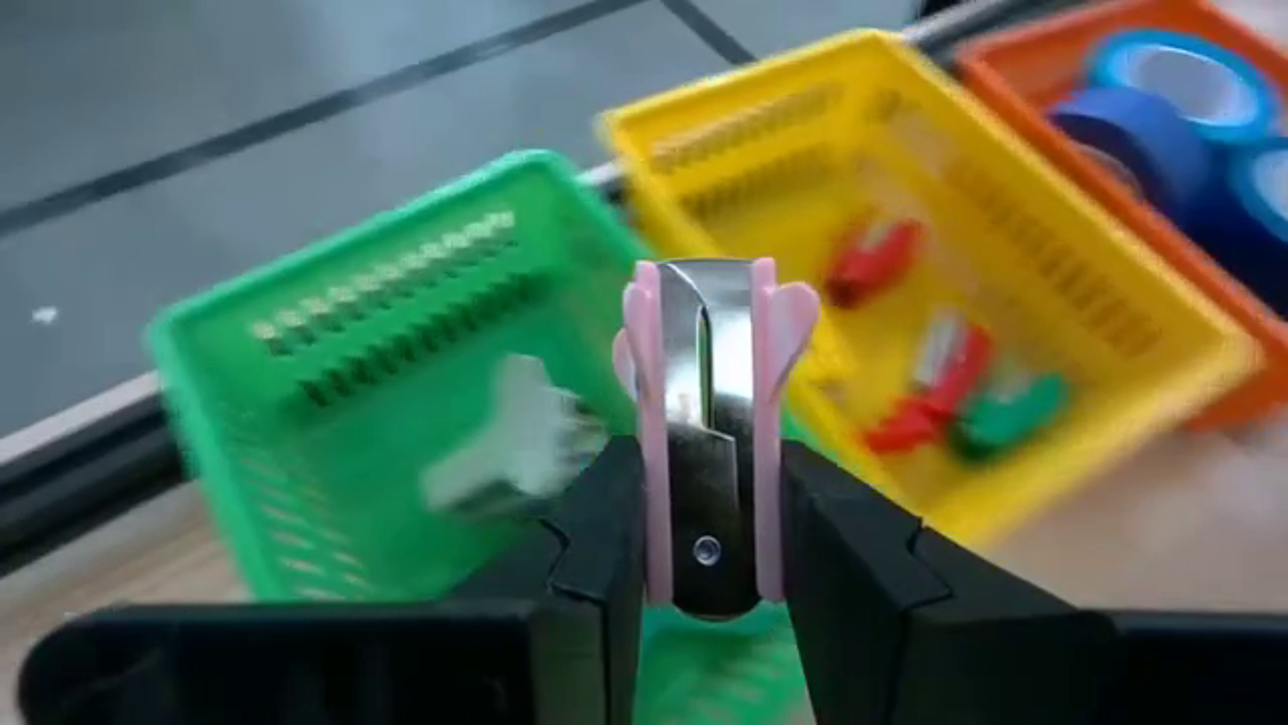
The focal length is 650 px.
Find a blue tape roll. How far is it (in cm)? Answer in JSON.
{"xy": [1123, 123], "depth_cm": 19.9}
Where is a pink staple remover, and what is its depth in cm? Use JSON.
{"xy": [709, 345], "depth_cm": 9.8}
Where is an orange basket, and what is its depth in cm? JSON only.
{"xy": [1021, 67], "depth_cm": 23.1}
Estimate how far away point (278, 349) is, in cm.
17.2
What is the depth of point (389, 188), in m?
1.391
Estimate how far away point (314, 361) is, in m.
0.182
